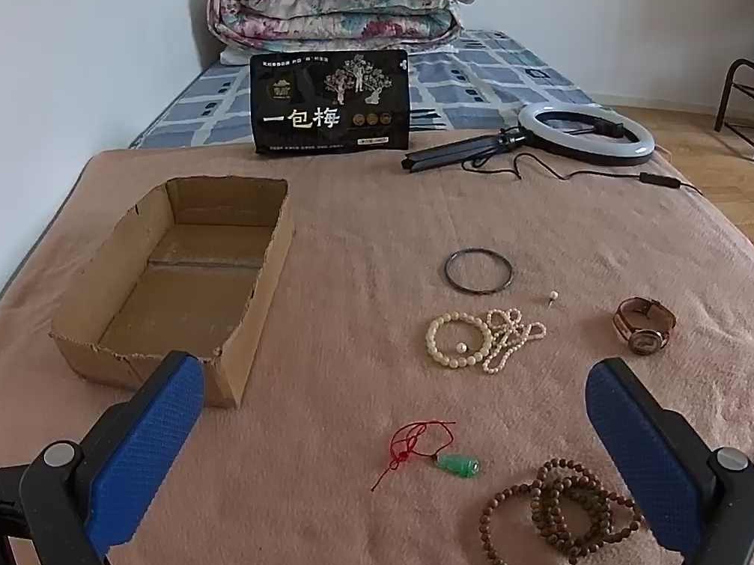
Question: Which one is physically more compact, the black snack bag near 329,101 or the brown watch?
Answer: the brown watch

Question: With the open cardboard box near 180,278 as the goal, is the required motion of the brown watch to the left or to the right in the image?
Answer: left

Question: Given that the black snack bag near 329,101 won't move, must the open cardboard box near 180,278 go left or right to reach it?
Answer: right

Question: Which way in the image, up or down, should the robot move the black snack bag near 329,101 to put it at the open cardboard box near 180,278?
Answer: down

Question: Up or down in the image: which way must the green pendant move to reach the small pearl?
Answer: up

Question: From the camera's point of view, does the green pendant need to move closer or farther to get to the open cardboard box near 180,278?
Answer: farther

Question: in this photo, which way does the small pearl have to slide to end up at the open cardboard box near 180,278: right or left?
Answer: left

